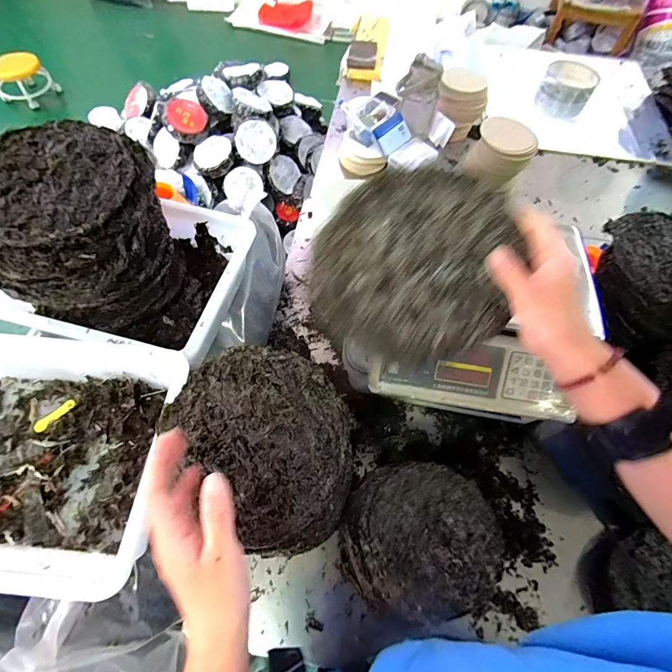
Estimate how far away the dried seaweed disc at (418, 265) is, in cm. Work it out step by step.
Edge pixels: (310, 262), (528, 262)
Real size ≈ 22.1 cm
Size in the image = 528 − 310 = 218 px
Focal length ≈ 370 px
Distance from the camera = focal length × real size / size in the image = 370 × 22.1 / 218 = 37.5 cm
